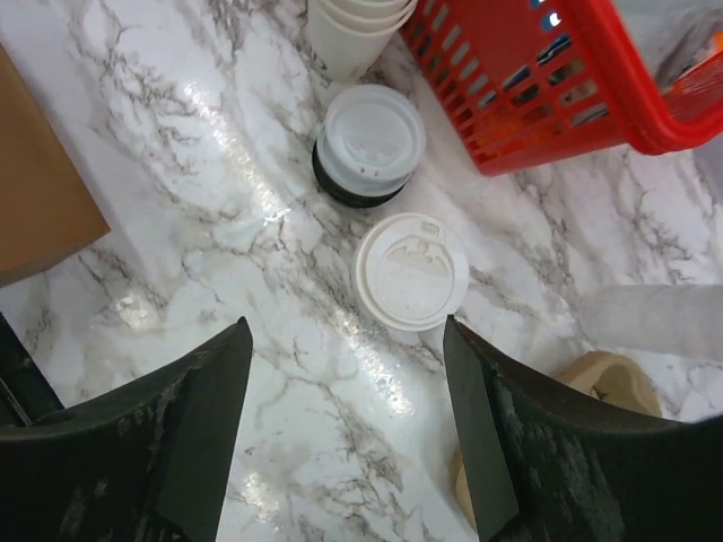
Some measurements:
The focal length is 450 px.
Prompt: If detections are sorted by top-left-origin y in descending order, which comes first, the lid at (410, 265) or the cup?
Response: the lid

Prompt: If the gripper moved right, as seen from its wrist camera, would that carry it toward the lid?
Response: yes

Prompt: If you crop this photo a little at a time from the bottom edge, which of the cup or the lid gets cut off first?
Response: the lid

